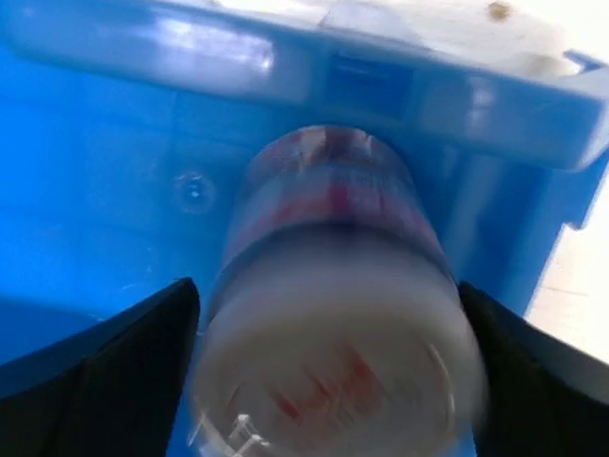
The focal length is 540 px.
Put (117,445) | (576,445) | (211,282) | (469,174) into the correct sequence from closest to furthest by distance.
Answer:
(576,445)
(117,445)
(469,174)
(211,282)

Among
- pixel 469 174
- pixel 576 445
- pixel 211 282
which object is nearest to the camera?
pixel 576 445

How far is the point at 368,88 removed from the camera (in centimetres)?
7.2

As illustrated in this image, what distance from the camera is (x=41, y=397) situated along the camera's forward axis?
7.7 centimetres

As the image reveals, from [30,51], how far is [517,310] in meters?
0.135

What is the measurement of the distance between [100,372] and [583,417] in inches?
2.98

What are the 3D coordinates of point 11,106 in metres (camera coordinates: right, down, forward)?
(-0.101, -0.042, 0.192)

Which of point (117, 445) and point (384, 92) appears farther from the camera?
point (117, 445)

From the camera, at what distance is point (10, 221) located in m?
0.212

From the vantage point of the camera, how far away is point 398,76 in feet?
0.232

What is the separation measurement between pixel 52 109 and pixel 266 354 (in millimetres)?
138

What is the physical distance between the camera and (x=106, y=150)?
0.197 m

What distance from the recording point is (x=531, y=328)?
103 mm

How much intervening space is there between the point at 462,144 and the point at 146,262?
16.5cm

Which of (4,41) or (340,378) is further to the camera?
(340,378)

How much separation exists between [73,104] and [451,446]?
16.2cm

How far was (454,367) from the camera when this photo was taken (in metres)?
0.098

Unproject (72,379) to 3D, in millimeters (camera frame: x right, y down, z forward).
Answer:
(-36, 23, 85)

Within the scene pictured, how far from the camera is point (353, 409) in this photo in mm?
103

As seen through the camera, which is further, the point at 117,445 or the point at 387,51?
the point at 117,445

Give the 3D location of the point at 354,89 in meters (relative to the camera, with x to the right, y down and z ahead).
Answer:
(0.007, -0.019, 0.072)

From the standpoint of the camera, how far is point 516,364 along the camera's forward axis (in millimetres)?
92
